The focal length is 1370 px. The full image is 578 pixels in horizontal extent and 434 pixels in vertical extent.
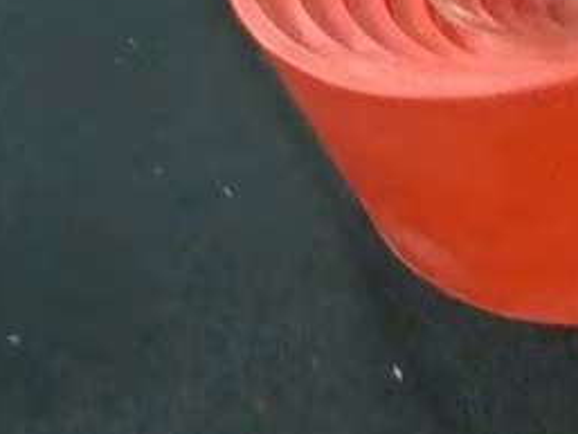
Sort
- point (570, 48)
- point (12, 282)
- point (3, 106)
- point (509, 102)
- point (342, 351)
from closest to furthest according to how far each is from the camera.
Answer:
point (509, 102), point (570, 48), point (342, 351), point (12, 282), point (3, 106)

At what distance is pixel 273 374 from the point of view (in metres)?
0.206

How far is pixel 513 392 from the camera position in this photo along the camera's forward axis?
0.612 feet

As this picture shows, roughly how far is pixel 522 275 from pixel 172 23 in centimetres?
11.2

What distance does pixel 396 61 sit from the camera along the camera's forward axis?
0.177 meters

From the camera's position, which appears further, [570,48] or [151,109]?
[151,109]

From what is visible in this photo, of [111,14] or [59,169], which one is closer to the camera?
[59,169]

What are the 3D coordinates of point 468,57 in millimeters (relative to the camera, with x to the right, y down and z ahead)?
(24, -22, 186)

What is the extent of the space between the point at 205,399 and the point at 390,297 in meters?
0.031

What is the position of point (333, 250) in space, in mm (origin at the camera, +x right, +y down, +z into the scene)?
(7, 5, 216)

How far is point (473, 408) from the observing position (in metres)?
0.188

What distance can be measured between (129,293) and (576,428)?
0.270ft

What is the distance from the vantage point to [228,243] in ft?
0.744

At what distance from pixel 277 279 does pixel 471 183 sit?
57 mm

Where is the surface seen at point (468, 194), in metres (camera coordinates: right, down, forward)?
(0.022, -0.003, 0.171)

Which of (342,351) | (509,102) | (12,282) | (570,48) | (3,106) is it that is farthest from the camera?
(3,106)

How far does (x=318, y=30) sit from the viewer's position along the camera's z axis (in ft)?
0.594

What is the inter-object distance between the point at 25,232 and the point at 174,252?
33 mm

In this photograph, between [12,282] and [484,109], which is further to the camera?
[12,282]

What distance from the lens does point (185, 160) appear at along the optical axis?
0.800 ft

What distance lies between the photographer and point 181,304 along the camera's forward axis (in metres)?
0.223

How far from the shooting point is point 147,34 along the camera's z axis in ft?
0.888

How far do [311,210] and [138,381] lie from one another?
0.038 m
